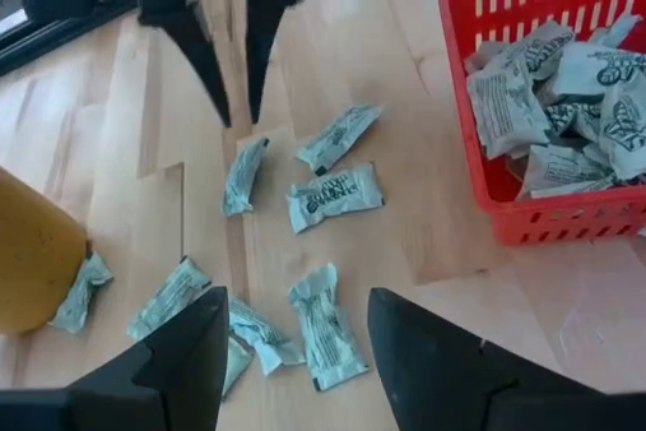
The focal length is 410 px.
- from the fingertips, is the packet seen at (344, 191) under 18cm away
Return a boolean.
- true
